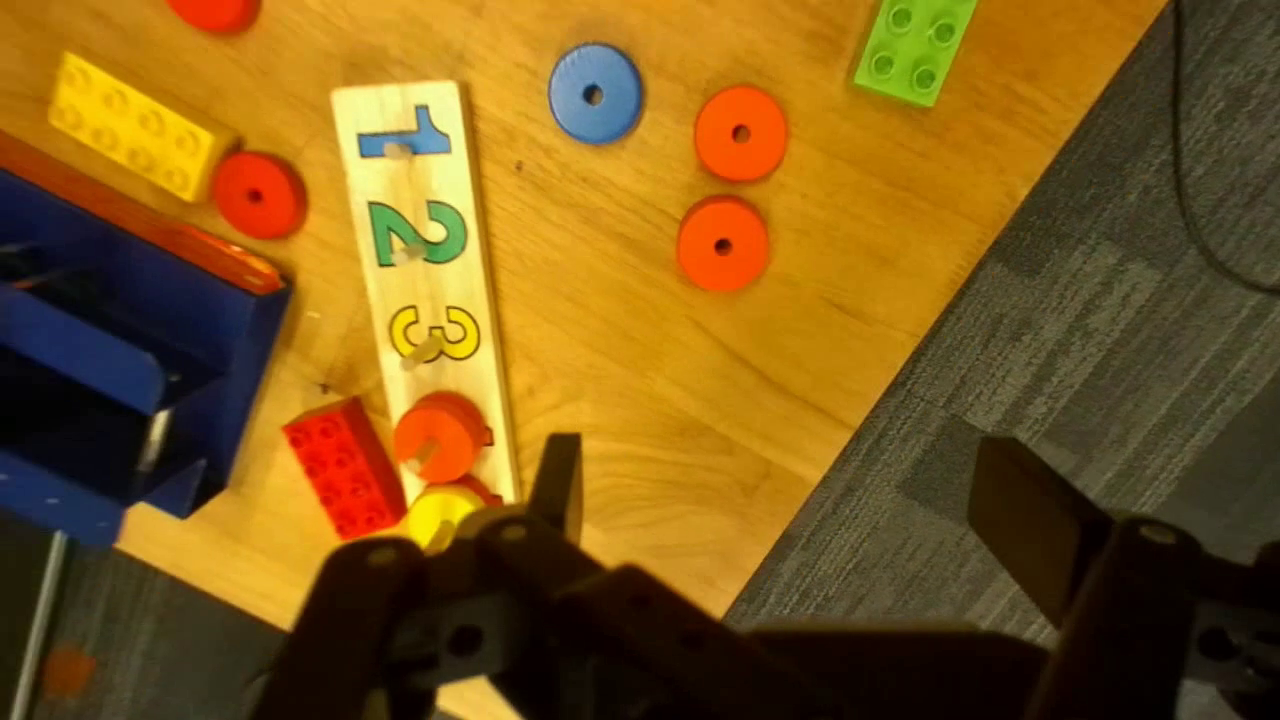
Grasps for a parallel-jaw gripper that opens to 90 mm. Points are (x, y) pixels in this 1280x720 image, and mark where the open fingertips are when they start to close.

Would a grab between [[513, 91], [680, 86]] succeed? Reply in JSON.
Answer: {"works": true}

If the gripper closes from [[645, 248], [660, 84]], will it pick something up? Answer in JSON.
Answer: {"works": false, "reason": "slips"}

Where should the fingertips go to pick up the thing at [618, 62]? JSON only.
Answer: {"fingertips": [[586, 168], [606, 15]]}

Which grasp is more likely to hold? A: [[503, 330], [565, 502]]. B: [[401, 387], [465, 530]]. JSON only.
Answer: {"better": "B", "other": "misses"}

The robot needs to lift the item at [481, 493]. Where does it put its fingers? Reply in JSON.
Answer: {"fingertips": [[387, 461], [507, 458]]}

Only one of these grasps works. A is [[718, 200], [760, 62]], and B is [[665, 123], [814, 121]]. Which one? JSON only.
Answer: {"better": "B", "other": "blocked"}

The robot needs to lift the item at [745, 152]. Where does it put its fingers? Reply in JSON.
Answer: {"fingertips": [[651, 143], [828, 123]]}

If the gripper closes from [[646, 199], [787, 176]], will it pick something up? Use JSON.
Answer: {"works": false, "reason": "slips"}

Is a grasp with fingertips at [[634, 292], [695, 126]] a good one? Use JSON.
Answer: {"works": false, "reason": "slips"}

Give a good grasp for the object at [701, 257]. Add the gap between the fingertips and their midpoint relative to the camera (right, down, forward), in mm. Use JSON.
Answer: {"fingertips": [[653, 247], [791, 230]], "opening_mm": 58, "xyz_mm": [33, -52, 308]}

